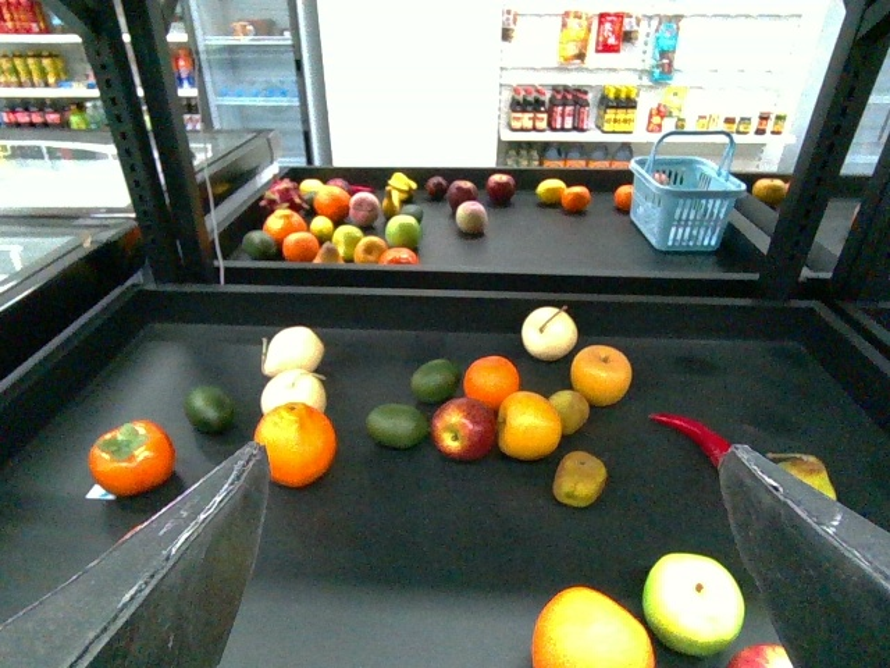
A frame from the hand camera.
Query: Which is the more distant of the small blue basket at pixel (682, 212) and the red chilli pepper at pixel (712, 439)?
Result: the small blue basket
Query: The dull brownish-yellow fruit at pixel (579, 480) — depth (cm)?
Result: ~63.2 centimeters
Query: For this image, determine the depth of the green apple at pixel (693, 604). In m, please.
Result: ~0.480 meters
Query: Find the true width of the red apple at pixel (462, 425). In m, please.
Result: ~0.080 meters
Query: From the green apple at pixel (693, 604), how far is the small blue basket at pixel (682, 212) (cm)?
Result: ~105.1 centimeters
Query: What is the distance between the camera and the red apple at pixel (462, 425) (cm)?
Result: ~67.9 centimeters
